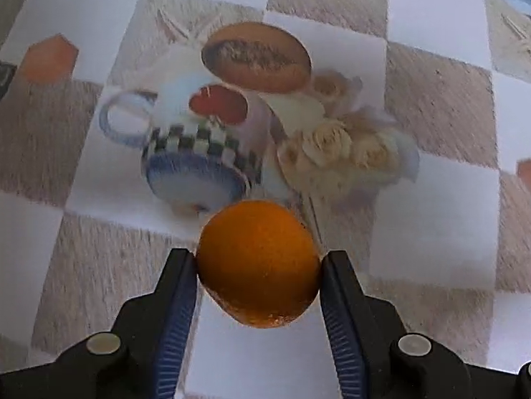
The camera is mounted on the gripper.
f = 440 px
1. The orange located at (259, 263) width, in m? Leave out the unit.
0.032
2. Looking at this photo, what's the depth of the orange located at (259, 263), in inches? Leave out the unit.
4.3
